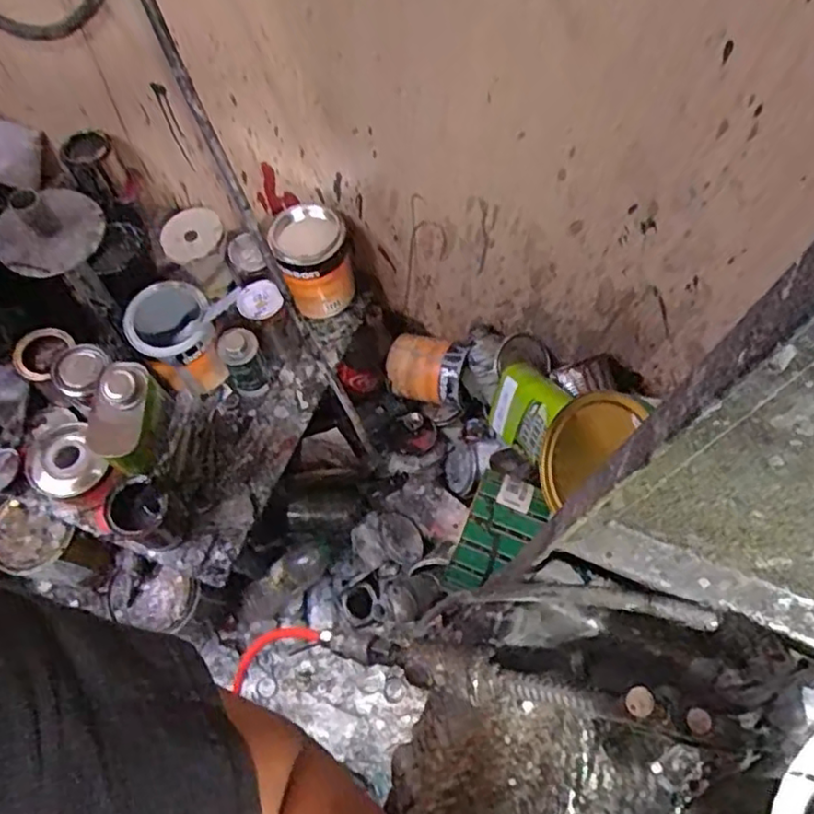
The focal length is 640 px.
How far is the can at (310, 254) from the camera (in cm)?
93.7
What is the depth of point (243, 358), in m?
0.861
